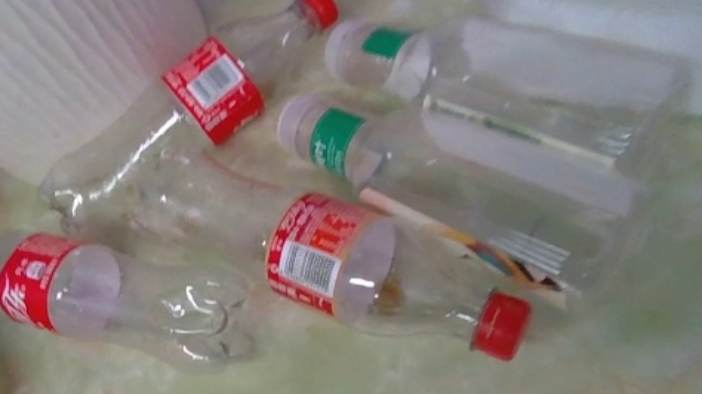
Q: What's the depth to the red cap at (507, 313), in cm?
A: 26.0 cm.
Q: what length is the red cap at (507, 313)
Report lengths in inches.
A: 1.1 in.
